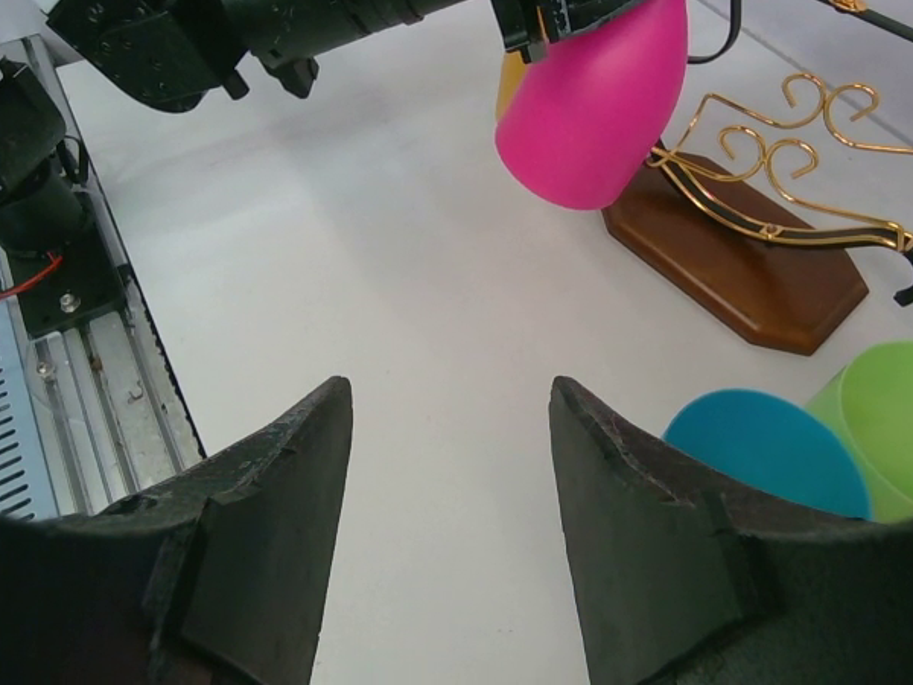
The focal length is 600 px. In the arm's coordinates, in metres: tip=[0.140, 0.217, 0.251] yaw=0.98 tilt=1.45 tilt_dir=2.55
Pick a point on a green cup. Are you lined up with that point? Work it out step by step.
Green cup: pixel (880, 404)
Spot straight below the gripper: (447, 565)
Error right in the image: about 0.208 m
Error up in the image: about 0.049 m
Image right, in the arm's axes = (cos(yaw), sin(yaw)) = (cos(0.98), sin(0.98)) = (0.557, 0.830)
Image up, in the arm's axes = (-sin(yaw), cos(yaw)) = (-0.830, 0.557)
Move = error right * image right + error up * image up = 0.208 * (0.557, 0.830) + 0.049 * (-0.830, 0.557) = (0.075, 0.200) m
New position = tip + move = (0.140, 0.217) + (0.075, 0.200) = (0.215, 0.417) m
Length of the move = sqrt(0.075^2 + 0.200^2) = 0.214 m
Lined up (within 0.02 m)? 0.214 >= 0.02, so no
